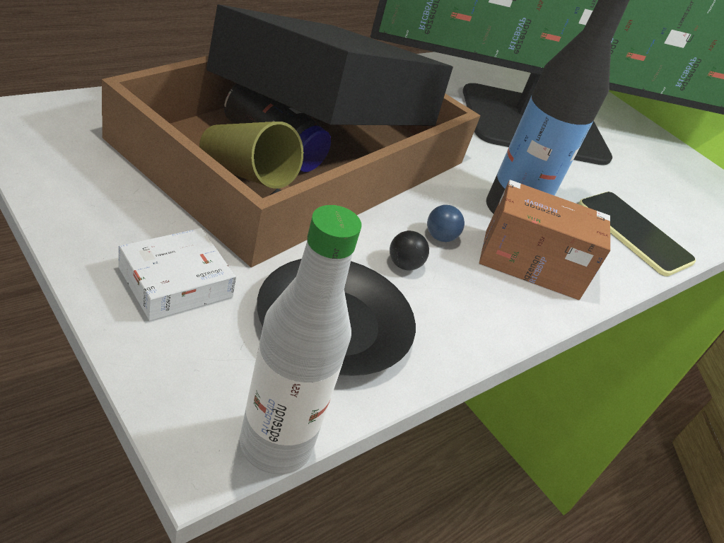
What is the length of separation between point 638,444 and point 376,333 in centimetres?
143.1

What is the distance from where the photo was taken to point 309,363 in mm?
456

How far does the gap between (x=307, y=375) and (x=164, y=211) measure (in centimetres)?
34.9

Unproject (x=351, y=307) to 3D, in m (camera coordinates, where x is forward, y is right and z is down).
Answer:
(0.692, -0.010, 0.036)

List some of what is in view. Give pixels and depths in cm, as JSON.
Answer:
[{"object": "box", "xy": [175, 273], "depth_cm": 63.6}, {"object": "ball", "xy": [409, 250], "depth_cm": 73.1}]

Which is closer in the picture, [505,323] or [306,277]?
[306,277]

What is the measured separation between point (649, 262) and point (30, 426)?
1.26 metres

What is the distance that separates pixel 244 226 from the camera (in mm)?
687

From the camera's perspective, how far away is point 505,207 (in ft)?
2.48

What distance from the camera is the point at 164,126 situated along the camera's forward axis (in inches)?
28.35

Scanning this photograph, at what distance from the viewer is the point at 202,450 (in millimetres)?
543

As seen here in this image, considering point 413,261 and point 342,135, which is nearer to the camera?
point 413,261

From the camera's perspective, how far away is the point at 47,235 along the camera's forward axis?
67.2 cm

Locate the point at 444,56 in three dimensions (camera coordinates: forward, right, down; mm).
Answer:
(1206, 142, -371)

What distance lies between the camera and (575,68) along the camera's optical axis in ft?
2.46

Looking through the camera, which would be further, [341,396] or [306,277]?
[341,396]

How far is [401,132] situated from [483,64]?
1.102 feet

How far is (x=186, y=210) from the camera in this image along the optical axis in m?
0.75
